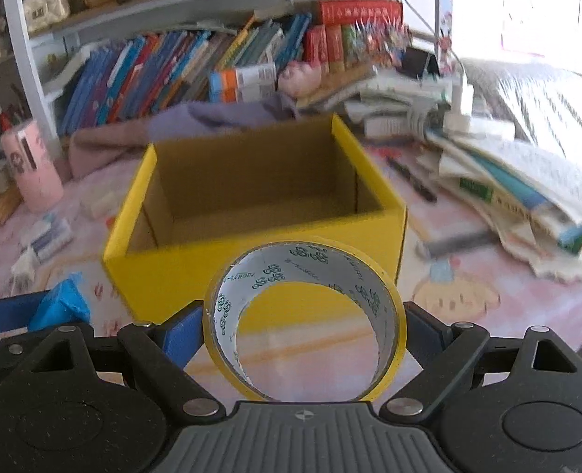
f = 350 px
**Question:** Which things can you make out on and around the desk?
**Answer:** Books, an open box, a roll of tape, papers, a pink container and a piggy bank

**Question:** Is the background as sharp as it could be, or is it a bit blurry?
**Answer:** The background looks a bit soft and blurry.

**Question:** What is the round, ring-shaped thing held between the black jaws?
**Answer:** It looks like a roll of tape.

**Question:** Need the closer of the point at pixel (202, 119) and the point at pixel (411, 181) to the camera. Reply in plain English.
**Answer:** In this photo, of the point at pixel (202, 119) and the point at pixel (411, 181), the one closer to the camera is the point at pixel (411, 181).

